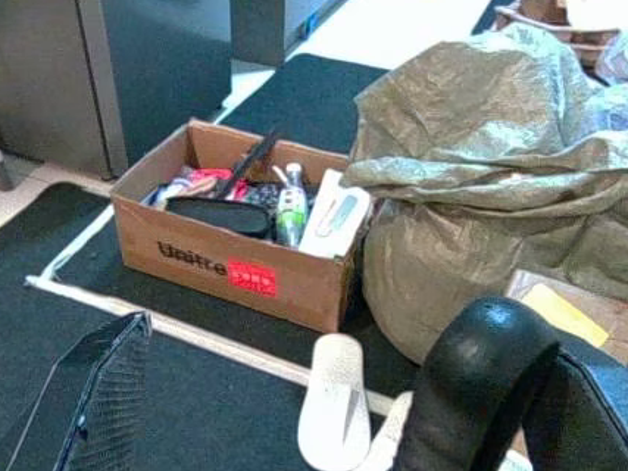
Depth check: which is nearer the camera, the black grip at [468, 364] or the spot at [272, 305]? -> The black grip at [468, 364]
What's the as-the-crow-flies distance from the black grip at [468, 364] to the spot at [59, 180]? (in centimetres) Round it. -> 146 cm
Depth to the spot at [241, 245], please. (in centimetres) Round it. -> 101 cm
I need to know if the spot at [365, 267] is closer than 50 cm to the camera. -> No
